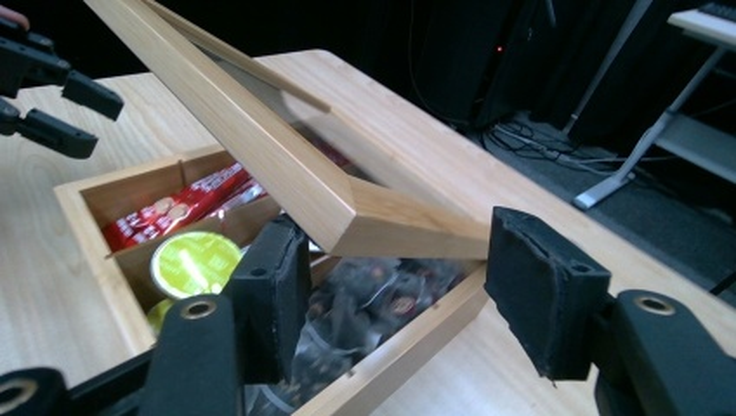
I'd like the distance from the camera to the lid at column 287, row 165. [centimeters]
9.1

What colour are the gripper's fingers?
The gripper's fingers are black.

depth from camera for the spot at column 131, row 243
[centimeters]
26.6

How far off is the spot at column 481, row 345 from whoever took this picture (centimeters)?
30.3

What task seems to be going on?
Opening or closing a wooden box.

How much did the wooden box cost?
Can't tell from the photo.

